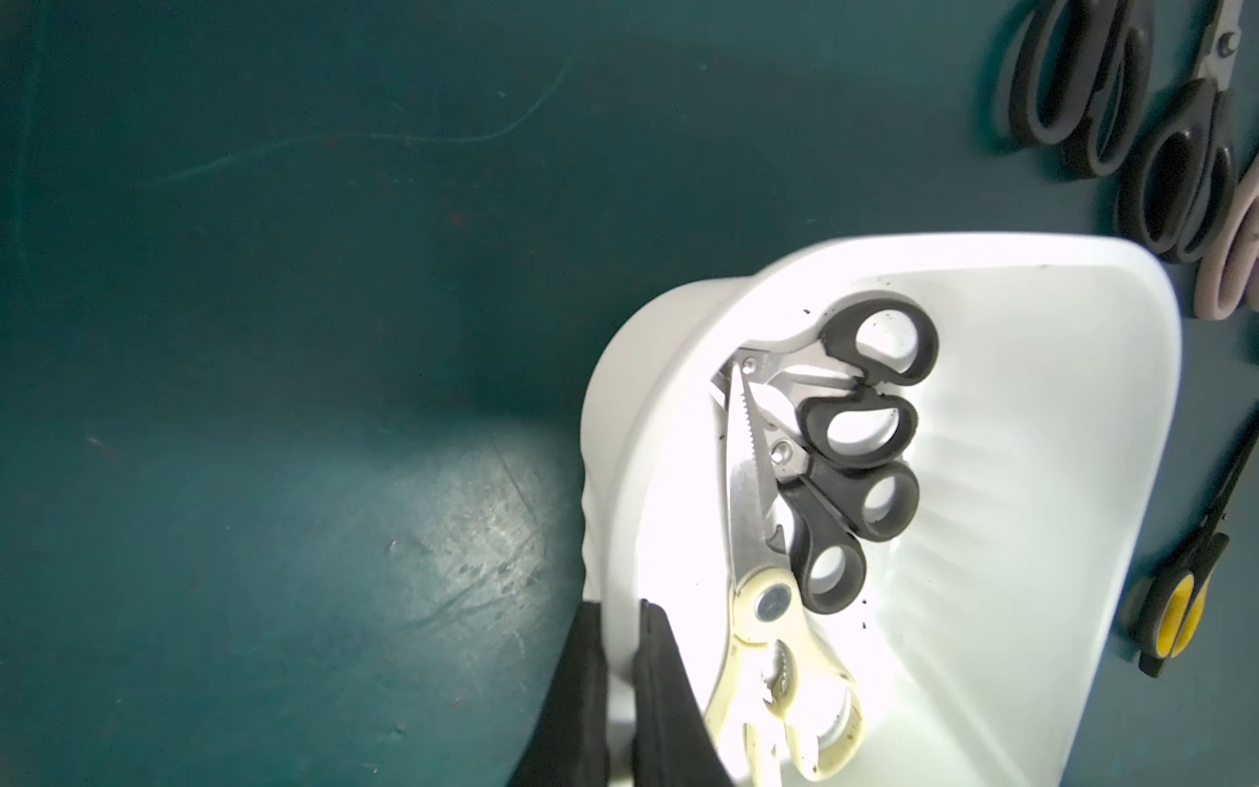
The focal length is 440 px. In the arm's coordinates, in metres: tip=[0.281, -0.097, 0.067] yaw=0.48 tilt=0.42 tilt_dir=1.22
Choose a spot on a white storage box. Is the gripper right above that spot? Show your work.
White storage box: pixel (1021, 478)
Going straight down, the gripper lands at: (571, 508)
Offset right in the image ≈ 0.144 m
Offset up in the image ≈ 0.008 m
Image right, in the arm's axes = (cos(yaw), sin(yaw)) = (cos(0.48), sin(0.48)) = (0.887, 0.462)
Image up, in the arm's axes = (-sin(yaw), cos(yaw)) = (-0.462, 0.887)
Move = offset right * image right + offset up * image up = 0.144 * (0.887, 0.462) + 0.008 * (-0.462, 0.887) = (0.124, 0.074) m
Goal = tip + move = (0.281, -0.097) + (0.124, 0.074) = (0.405, -0.023) m
Length of the move = sqrt(0.124^2 + 0.074^2) = 0.144 m
Lined up (within 0.02 m)? 0.144 >= 0.02, so no
